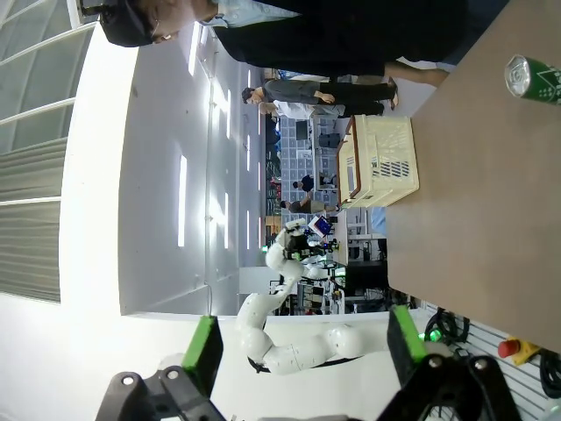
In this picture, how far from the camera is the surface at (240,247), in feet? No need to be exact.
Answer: 19 ft
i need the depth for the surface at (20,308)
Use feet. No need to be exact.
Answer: 7 ft
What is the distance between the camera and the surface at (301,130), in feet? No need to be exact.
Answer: 21 ft
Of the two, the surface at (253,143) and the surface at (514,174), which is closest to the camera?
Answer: the surface at (514,174)
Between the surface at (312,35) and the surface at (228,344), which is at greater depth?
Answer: the surface at (228,344)
